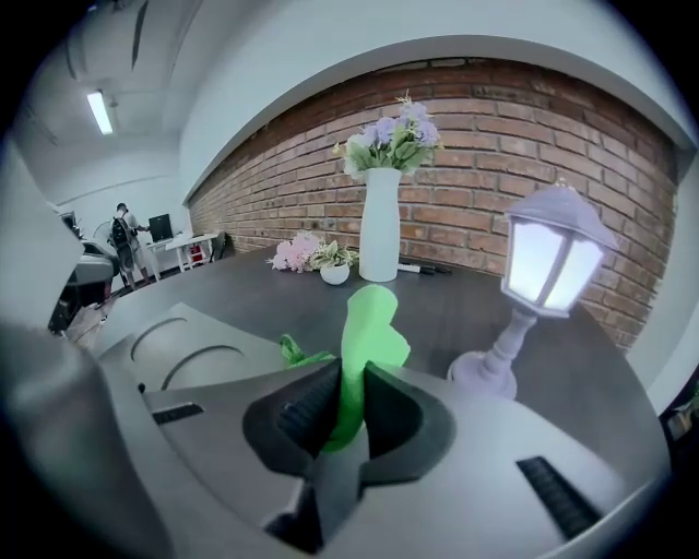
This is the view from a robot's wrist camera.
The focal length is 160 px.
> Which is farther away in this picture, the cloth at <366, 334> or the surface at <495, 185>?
The surface at <495, 185>.
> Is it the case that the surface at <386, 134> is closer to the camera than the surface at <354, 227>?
Yes.
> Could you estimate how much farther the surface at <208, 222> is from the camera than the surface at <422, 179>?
Roughly 130.7 cm.
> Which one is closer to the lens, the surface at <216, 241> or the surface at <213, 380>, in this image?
The surface at <213, 380>.
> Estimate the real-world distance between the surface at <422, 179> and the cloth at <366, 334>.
Roughly 52.3 cm.
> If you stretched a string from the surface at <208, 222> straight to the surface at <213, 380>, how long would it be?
Roughly 263.7 cm.
